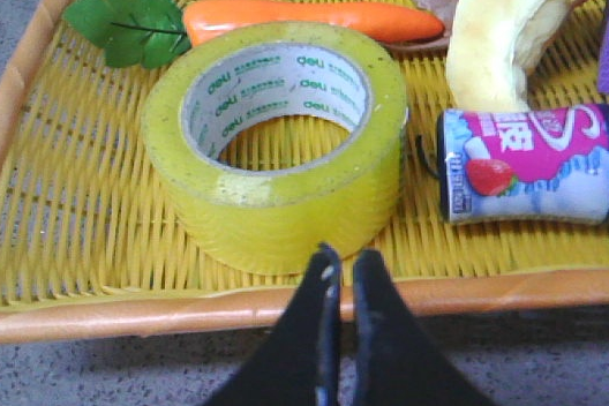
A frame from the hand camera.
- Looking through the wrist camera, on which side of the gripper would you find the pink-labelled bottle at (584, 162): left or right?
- right
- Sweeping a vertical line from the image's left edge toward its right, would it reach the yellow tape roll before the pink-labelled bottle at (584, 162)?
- yes
